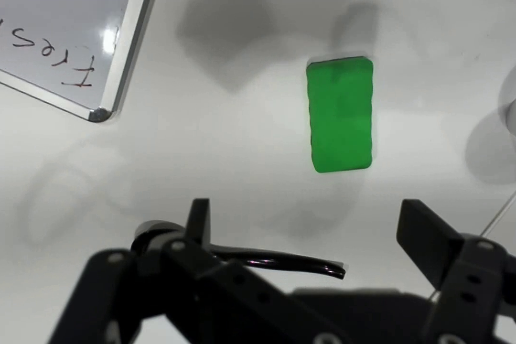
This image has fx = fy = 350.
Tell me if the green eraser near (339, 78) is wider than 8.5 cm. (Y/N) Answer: N
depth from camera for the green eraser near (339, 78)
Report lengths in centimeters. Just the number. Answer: 31.4
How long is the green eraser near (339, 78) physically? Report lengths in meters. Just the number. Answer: 0.103
